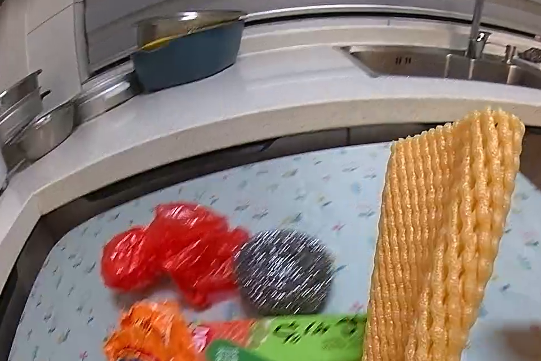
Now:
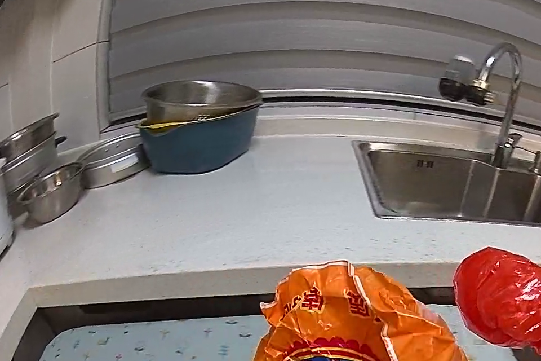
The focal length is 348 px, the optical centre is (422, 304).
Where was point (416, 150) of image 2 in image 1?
[393, 49]
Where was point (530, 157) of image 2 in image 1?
[501, 52]
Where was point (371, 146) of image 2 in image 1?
[351, 49]
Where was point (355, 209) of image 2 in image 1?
[351, 76]
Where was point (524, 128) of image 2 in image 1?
[493, 29]
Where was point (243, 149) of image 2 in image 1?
[231, 60]
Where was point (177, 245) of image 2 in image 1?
[188, 116]
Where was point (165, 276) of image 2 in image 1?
[181, 135]
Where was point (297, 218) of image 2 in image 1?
[300, 84]
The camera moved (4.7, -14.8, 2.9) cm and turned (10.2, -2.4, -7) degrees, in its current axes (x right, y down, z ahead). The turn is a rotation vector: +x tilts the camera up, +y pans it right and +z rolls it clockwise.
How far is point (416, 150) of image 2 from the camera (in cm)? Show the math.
In image 1: (393, 49)
Lens distortion: too large to triangulate
Estimated depth ≈ 82.1 cm
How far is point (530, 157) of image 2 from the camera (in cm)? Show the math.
In image 1: (501, 52)
Lens distortion: too large to triangulate
Estimated depth ≈ 90.8 cm
